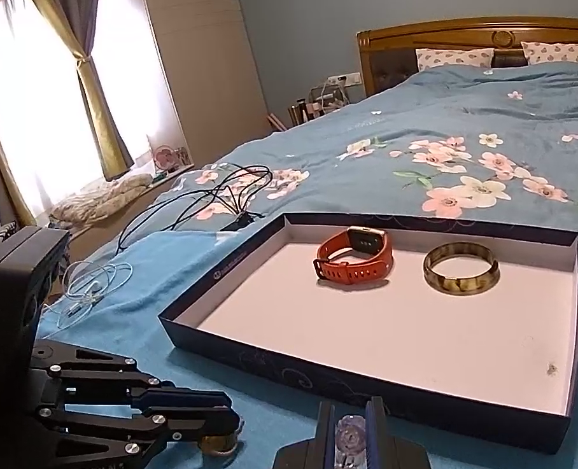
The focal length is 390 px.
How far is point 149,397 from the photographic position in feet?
0.654

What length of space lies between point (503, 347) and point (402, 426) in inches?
3.38

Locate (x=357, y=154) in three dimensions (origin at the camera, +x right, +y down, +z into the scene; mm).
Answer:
(147, -180, 854)

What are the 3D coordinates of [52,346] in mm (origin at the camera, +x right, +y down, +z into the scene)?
(-158, 63, 215)

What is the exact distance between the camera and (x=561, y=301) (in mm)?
228

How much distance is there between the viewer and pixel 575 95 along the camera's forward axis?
4.089ft

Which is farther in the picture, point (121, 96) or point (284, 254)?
point (121, 96)

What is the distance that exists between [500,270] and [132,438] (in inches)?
11.19

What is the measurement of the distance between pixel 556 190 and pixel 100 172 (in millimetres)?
2658

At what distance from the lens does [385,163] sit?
0.704 m

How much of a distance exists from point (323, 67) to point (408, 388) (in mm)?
2760

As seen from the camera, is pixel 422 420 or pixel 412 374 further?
pixel 412 374

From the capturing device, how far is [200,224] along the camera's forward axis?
0.892m

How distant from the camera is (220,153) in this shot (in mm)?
2796

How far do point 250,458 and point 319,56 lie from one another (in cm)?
278.5

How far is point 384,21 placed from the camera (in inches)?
85.82

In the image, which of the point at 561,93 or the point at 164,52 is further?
the point at 164,52

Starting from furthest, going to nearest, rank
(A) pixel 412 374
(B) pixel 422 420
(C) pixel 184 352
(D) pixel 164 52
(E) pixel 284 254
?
(D) pixel 164 52 > (E) pixel 284 254 > (C) pixel 184 352 > (A) pixel 412 374 > (B) pixel 422 420

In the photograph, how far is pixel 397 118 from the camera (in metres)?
1.081

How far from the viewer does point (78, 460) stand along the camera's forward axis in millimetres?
130

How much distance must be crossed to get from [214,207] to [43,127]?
197.3 centimetres

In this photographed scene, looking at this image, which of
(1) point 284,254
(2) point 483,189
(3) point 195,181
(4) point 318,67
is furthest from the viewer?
(4) point 318,67

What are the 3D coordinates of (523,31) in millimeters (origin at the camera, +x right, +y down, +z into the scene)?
(1158, -1172, 1619)
